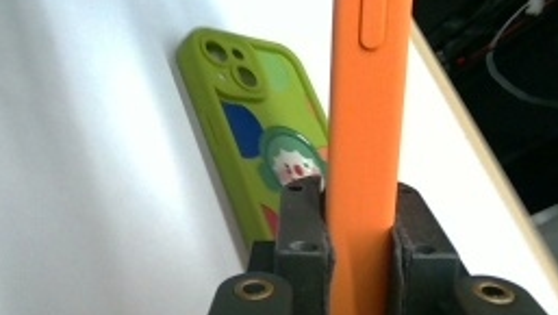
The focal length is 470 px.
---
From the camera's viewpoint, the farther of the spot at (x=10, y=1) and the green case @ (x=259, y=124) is the green case @ (x=259, y=124).
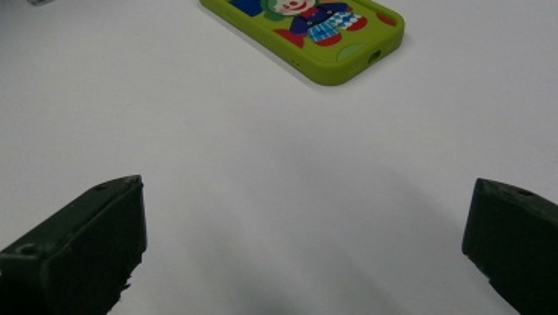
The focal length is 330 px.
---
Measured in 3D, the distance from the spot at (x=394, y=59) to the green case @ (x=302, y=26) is 6 cm.
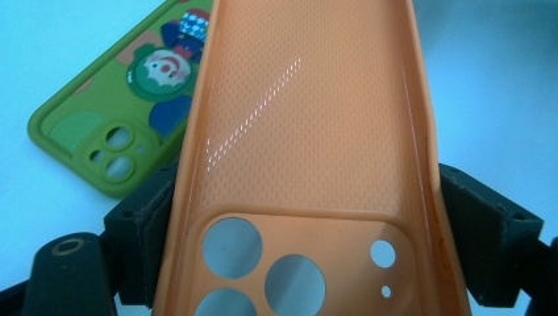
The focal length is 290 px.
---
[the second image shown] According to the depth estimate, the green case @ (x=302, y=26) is 21 cm from the camera.
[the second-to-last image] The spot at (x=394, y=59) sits 21 cm from the camera.
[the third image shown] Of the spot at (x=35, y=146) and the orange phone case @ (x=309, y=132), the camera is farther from the spot at (x=35, y=146).
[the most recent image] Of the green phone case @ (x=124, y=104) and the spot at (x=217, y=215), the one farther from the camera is the green phone case @ (x=124, y=104).
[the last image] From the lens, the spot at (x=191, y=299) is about 7 cm away.
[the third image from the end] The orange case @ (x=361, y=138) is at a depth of 7 cm.
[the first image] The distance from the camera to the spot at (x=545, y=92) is 137 cm.
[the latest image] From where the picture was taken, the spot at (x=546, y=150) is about 19 cm away.
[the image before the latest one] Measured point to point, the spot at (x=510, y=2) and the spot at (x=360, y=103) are 15 cm apart.
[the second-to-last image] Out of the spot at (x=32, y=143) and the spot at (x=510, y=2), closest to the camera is the spot at (x=32, y=143).
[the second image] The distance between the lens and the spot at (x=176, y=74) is 21 cm.
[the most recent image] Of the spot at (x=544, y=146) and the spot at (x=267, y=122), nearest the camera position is the spot at (x=267, y=122).
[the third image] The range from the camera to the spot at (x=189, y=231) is 8 cm.
